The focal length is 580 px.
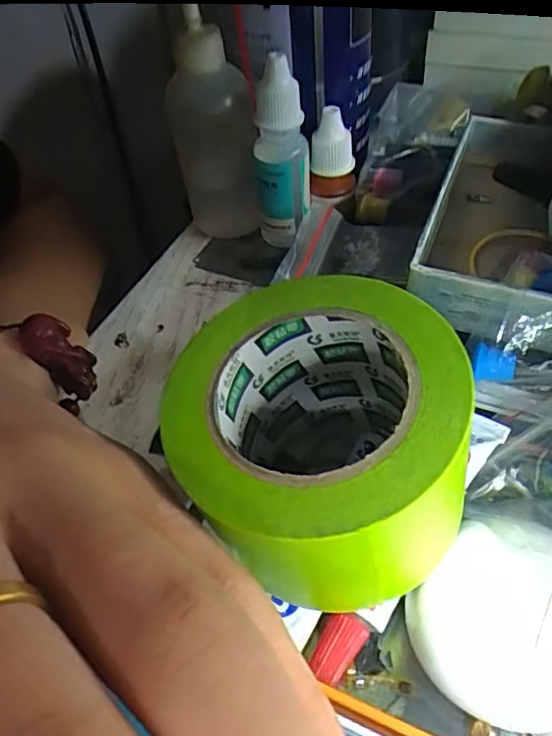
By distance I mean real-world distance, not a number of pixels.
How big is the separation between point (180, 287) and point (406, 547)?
0.553 feet

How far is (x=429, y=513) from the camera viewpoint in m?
0.115

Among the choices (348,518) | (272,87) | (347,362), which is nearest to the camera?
(348,518)

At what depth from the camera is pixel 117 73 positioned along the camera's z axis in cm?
54.7

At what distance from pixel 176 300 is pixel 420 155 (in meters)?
0.120

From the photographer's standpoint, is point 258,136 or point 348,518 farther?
point 258,136

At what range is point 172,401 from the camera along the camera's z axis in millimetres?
130

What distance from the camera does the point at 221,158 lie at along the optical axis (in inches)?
9.66

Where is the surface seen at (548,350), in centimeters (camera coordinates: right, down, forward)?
(7.5, -0.5, 16.0)

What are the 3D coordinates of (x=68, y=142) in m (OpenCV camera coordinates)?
(-0.228, -0.247, 0.639)

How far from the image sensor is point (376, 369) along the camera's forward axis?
14.5cm

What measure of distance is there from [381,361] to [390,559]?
0.046 m

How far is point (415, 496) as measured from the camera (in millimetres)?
105

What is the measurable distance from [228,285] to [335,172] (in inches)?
2.62

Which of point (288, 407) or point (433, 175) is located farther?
point (433, 175)

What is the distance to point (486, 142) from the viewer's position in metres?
0.223

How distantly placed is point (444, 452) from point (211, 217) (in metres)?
0.194

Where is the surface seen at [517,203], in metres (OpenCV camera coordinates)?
(0.086, -0.059, 0.208)

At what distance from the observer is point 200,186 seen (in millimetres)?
259

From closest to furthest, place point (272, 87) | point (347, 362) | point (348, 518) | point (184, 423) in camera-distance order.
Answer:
point (348, 518) < point (184, 423) < point (347, 362) < point (272, 87)

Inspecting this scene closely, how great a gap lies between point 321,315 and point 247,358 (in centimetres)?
2.1

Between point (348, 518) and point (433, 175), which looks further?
point (433, 175)

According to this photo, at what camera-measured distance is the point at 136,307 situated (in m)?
0.248
